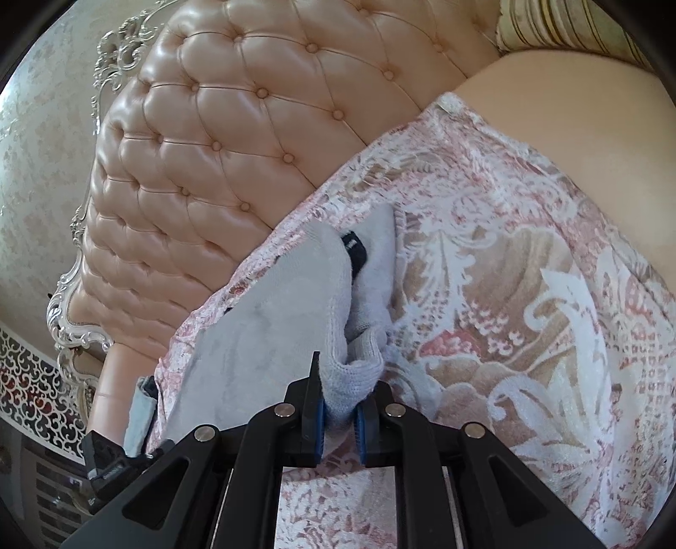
Estimate the camera's range to the tufted peach headboard at (211,148). (Unit: meters) No need to be exact. Number only.
0.43
need distance the surface at (281,182) to the bedspread at (507,296)
(Unit: meters) No need to be exact. Number only.
0.49
Could you work out the distance between the surface at (151,446) and the tufted peach headboard at (211,148), in meters? No need to be exact. Number only.
0.65
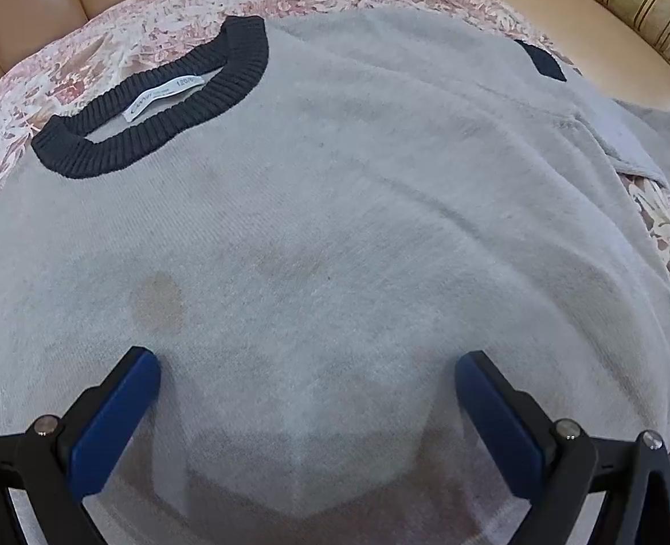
Estimate the camera's range to the surface at (252,447). (Unit: meters) No need to be exact. Number only.
0.10
need distance the surface at (147,122) to the surface at (455,128)
(Unit: meters) No need to be exact. Number only.
0.15
Could you work out the distance between the surface at (252,447) and the surface at (28,392), in meters? No need to be exact. Number only.
0.09
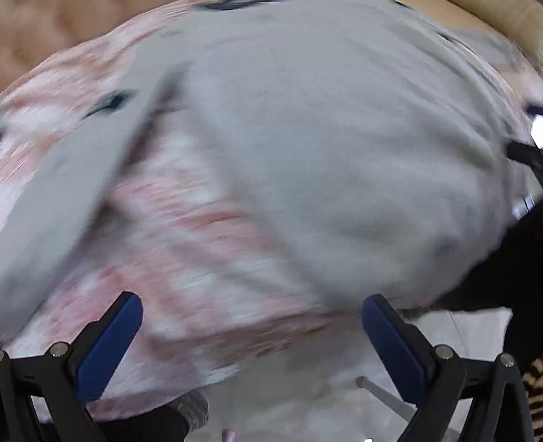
Estimate the camera's range to the surface at (72,391). (Unit: meters) No need to be exact. Number only.
0.04
need distance the surface at (124,319) to the surface at (83,358)
(Unit: meters) No need to be exact. Number only.
0.03
Could you work out the distance between the surface at (79,347) and the surface at (72,391), in meters? No need to be exact. Number only.
0.02
